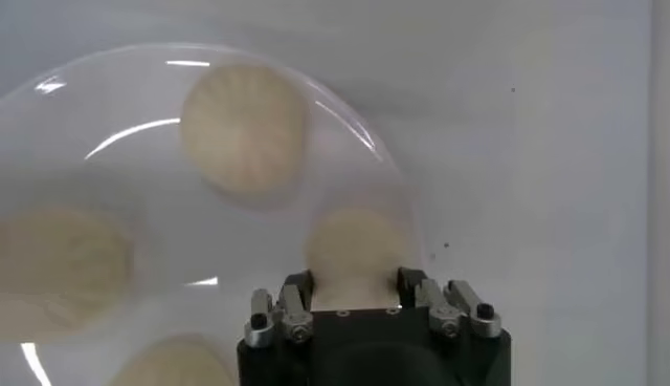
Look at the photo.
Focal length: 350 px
The surface at x=456, y=348 appears at a camera distance of 140 millimetres.
The distance from the camera to the surface at x=558, y=217 is 323 millimetres.
The real-world distance between the surface at x=558, y=217 and the surface at x=456, y=348 is approximately 247 millimetres.
For the surface at x=551, y=304 versus the surface at x=220, y=216, closer to the camera is the surface at x=220, y=216.
In this image, the depth of the surface at x=417, y=39 is roughly 290 millimetres.
